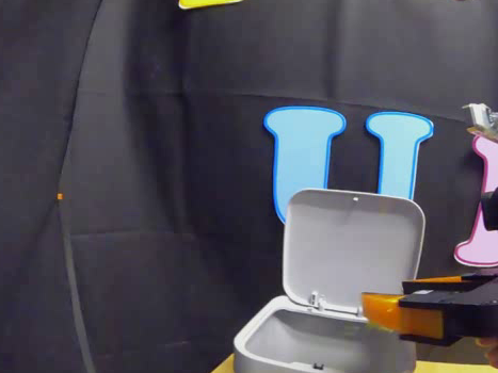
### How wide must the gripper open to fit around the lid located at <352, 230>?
20.1 centimetres

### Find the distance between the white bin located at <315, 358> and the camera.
55.7 centimetres

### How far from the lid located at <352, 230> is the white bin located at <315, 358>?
27.8 centimetres

